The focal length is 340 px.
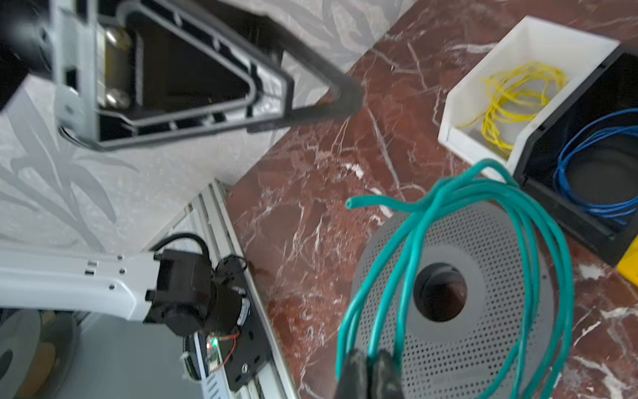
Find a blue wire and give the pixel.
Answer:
[614,209]

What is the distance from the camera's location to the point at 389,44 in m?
0.660

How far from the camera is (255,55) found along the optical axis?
123 mm

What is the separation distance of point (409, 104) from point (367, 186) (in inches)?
6.15

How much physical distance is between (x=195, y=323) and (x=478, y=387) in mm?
339

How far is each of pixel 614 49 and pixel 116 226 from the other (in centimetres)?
87.4

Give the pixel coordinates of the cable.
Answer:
[489, 168]

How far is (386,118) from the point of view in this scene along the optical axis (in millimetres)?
572

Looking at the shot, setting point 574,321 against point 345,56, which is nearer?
point 574,321

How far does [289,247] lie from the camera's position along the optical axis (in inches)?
22.37

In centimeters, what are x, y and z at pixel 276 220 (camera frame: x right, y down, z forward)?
(-7.0, 3.1, 61.6)

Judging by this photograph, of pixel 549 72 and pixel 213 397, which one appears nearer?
pixel 549 72

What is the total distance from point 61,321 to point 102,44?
2.955 feet

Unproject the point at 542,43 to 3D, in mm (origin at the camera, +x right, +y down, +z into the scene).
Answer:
(289, -187, 386)

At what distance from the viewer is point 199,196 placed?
2.594ft

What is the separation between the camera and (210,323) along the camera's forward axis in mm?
495

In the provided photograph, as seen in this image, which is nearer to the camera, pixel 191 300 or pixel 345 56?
pixel 191 300

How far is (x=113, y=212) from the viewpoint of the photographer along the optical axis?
0.745 metres

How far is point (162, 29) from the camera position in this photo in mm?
143
